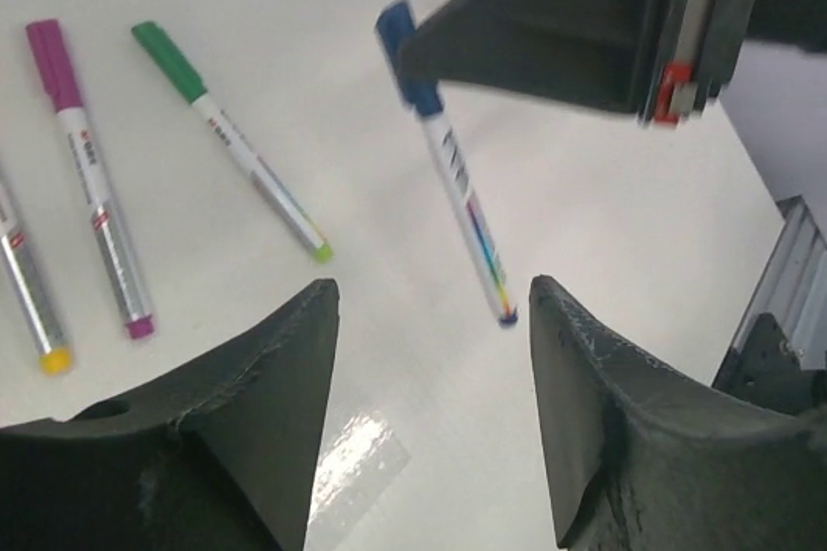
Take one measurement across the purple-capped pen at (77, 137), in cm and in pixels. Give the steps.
Actual size ≈ 13.8 cm
Endpoints: (40, 22), (143, 338)
Size in the image = sqrt((143 - 40)^2 + (338 - 22)^2) = 332 px
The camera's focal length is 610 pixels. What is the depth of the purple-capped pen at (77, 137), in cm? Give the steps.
Distance from the camera = focal length * actual size / size in the image = 610 * 13.8 / 332 = 25.4 cm
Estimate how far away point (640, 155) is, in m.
0.53
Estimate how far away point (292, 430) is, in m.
0.11
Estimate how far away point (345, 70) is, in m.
0.35
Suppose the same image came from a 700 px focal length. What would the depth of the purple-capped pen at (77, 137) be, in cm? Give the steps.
Distance from the camera = focal length * actual size / size in the image = 700 * 13.8 / 332 = 29.1 cm
